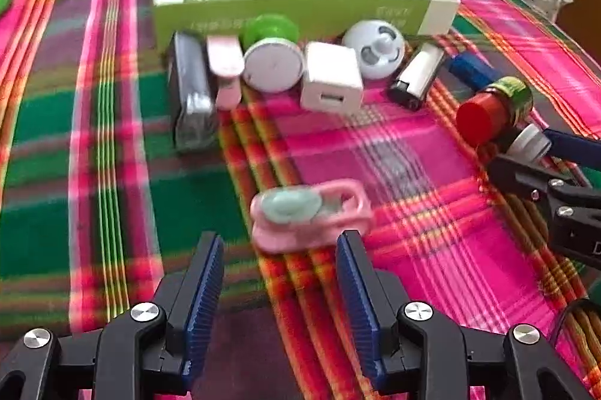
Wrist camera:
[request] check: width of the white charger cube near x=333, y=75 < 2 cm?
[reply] No.
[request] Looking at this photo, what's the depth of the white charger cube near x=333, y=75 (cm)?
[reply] Around 19.3 cm.
